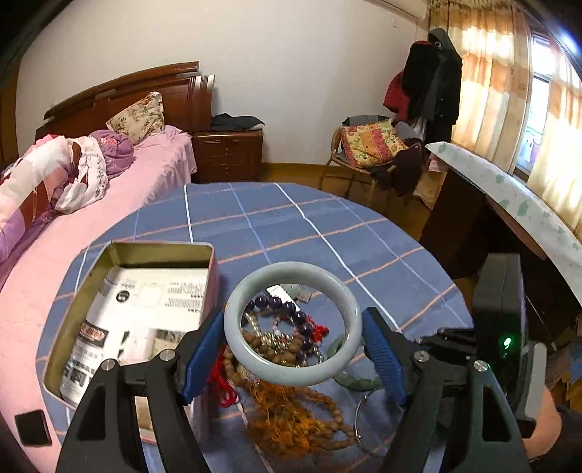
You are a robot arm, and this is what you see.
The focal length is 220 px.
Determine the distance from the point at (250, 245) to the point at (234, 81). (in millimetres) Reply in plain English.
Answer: The point at (250, 245) and the point at (234, 81) are 1846 mm apart.
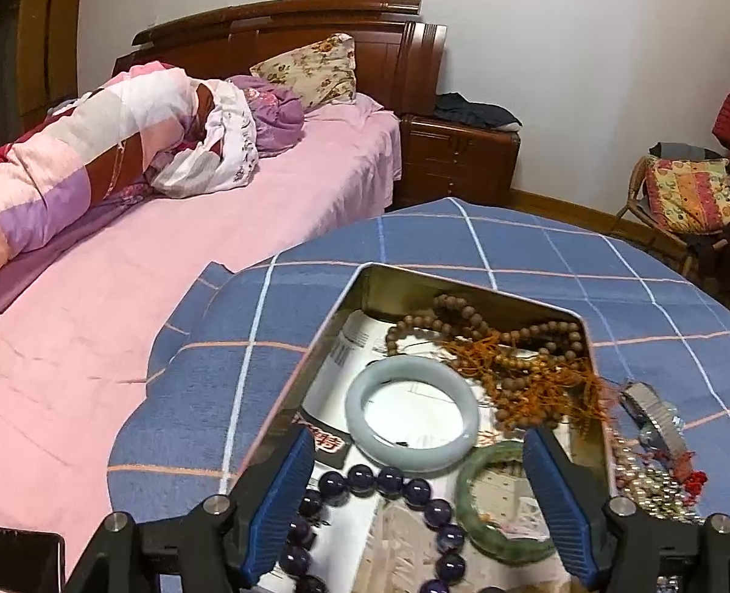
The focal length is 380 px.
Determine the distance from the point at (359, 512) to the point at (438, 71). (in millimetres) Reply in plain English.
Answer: The point at (359, 512) and the point at (438, 71) are 1749 mm apart.
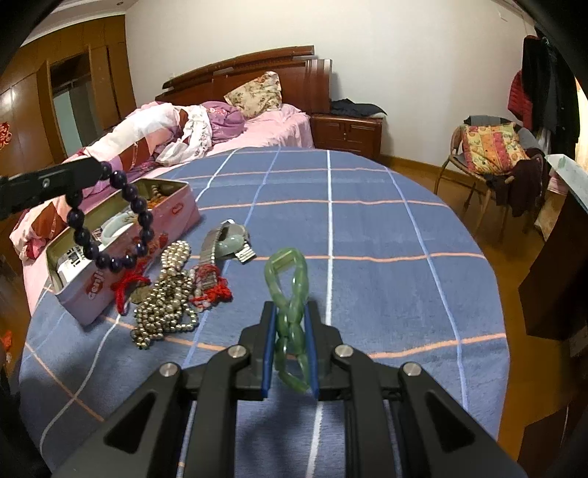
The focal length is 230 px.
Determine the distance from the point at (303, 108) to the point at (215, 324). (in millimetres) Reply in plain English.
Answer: The point at (303, 108) and the point at (215, 324) are 1770 mm apart.
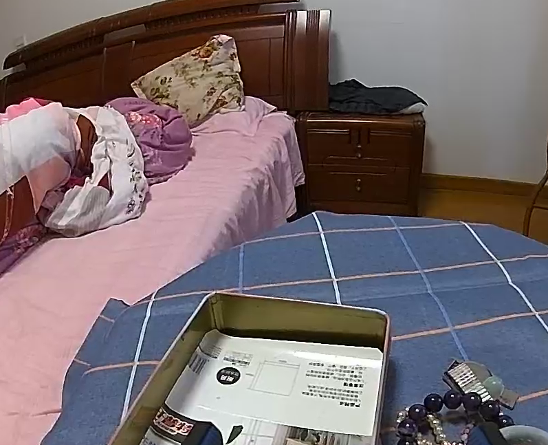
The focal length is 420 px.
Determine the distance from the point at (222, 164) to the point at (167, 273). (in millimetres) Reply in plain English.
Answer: The point at (222, 164) and the point at (167, 273) are 605 mm apart.
